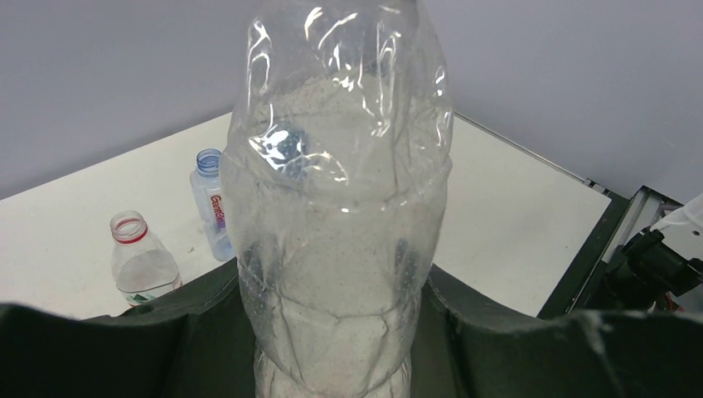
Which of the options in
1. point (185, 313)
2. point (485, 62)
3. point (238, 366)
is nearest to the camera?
point (185, 313)

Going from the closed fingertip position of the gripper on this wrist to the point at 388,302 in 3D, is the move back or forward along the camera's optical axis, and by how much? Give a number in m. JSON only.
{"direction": "back", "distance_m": 0.061}

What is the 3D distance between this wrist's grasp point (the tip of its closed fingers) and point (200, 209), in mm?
348

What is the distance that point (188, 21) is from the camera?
625 mm

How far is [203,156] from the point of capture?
1.360 ft

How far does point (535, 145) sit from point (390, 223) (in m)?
0.86

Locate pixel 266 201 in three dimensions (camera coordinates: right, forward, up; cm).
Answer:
(-2.0, 8.5, 0.1)

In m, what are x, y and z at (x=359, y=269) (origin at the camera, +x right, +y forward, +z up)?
(0.002, 0.086, -0.016)

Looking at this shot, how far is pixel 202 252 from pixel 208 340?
0.49 m

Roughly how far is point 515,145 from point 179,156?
718 millimetres

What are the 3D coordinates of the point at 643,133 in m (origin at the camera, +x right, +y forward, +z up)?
(0.557, 0.671, 0.133)

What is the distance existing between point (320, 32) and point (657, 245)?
53.0 cm

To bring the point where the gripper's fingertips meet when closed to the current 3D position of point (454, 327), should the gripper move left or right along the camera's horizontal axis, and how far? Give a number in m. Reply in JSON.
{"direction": "right", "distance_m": 0.026}

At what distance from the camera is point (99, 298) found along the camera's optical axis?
1.539ft

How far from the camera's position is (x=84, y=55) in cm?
54.5

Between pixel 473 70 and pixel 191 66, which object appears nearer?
pixel 191 66

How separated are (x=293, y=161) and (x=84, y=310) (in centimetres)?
51.6

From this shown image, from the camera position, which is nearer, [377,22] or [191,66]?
[377,22]

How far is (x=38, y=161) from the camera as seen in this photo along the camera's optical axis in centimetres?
58.2

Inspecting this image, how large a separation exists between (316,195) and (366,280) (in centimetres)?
2.4

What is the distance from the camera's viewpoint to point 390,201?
87 mm

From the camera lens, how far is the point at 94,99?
0.59 m

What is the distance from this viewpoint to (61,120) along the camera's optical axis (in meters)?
0.57

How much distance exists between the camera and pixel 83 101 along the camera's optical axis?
1.901 feet

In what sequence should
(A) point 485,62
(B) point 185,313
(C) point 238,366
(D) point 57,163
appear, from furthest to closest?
(A) point 485,62, (D) point 57,163, (C) point 238,366, (B) point 185,313

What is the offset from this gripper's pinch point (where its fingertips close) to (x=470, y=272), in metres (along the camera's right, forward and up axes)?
(0.191, 0.401, -0.089)

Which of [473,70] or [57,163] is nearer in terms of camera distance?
[57,163]
